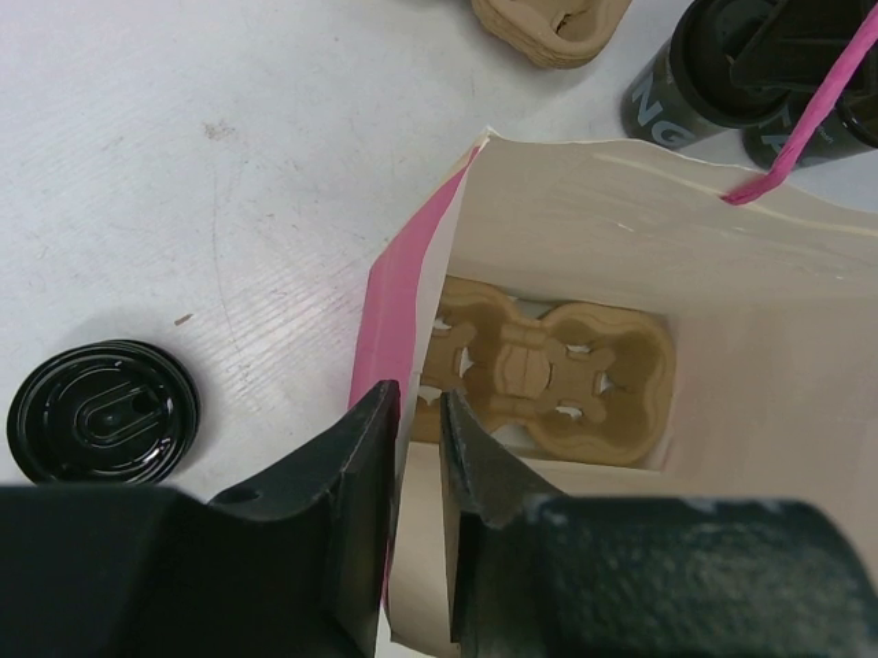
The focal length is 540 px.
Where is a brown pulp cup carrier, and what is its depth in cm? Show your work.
Pixel: (580, 376)
Endpoints: (536, 441), (561, 305)
Apparent span = sqrt((561 - 536)**2 + (441 - 305)**2) = 138 px
Physical span ~ 9.2 cm
Distance from the camera = focal length * physical span / apparent span = 540 * 9.2 / 138 = 36.0 cm
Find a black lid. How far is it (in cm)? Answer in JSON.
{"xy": [107, 411], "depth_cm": 31.0}
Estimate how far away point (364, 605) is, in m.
0.096
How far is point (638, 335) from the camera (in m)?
0.370
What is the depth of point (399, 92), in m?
0.389
